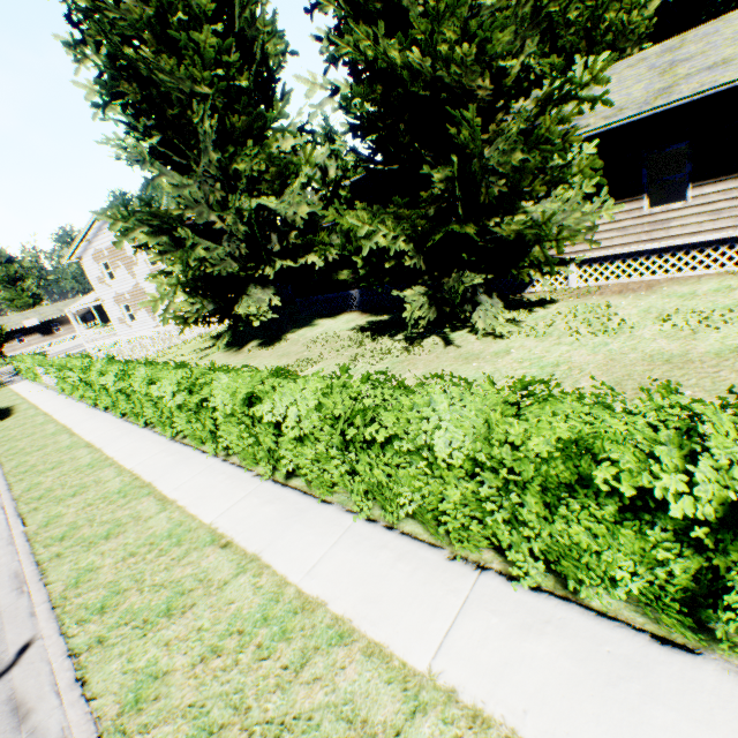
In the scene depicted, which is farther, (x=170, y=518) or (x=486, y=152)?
(x=486, y=152)

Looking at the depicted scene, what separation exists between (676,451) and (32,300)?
9382 centimetres

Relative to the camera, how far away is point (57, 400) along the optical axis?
1811 centimetres

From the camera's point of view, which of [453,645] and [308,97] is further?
[308,97]

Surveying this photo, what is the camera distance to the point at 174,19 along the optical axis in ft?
40.2

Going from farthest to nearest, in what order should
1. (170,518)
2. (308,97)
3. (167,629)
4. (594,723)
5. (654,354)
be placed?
1. (308,97)
2. (654,354)
3. (170,518)
4. (167,629)
5. (594,723)

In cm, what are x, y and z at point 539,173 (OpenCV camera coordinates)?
(470, -540, 1019)

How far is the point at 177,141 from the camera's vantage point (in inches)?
615

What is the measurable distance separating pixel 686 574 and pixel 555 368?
547 centimetres

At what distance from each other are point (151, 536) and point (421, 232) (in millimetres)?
8772

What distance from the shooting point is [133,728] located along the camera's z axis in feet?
10.8

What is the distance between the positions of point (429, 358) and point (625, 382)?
4.67 metres

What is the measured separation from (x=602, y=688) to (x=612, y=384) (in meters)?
5.07

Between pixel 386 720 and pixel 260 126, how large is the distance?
17.9 metres

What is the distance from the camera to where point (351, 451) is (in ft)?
16.1

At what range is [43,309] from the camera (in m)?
64.0

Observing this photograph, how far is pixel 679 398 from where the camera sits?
2.88 m

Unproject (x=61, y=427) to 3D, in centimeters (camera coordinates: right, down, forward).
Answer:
(-1109, 210, 1331)

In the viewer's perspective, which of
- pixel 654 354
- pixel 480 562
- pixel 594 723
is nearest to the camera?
pixel 594 723

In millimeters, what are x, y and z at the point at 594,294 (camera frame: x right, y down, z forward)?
(6973, -2301, 11414)

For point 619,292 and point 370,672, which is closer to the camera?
point 370,672

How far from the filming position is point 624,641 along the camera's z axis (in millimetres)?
2920

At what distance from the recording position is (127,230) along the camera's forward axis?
14609 millimetres
